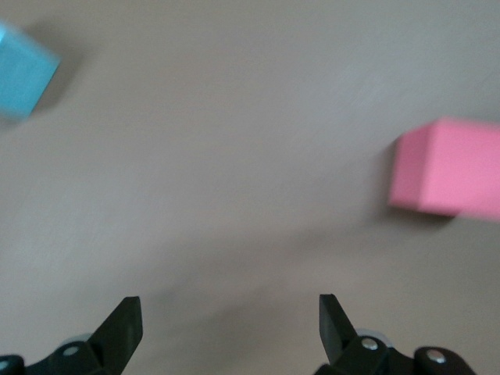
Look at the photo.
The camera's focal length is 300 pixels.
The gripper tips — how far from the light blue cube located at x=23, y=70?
roughly 10.5 inches
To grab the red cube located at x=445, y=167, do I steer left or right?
It's right for the red cube located at x=445, y=167.
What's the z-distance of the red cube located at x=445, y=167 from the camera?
7.6 inches or so.
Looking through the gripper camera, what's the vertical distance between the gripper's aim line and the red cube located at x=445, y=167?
2.7 inches up in the wrist view.
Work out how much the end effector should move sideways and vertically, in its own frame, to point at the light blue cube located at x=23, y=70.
Shift 7.4 inches left and 5.9 inches up.
